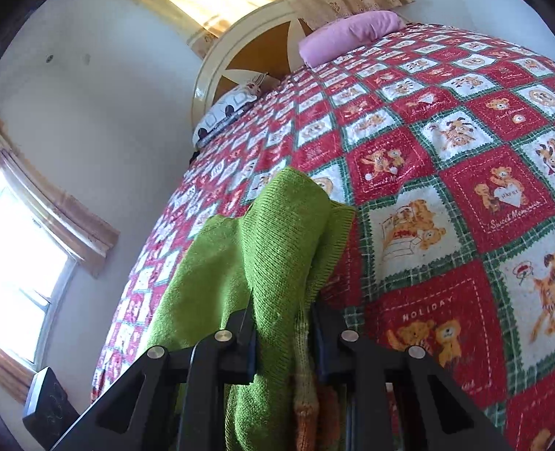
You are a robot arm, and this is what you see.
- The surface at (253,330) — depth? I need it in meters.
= 0.078
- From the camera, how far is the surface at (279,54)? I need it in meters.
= 1.155
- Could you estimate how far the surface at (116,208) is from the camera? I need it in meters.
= 1.453
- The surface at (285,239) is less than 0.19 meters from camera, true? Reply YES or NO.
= YES
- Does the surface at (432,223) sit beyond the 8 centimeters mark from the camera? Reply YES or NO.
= YES
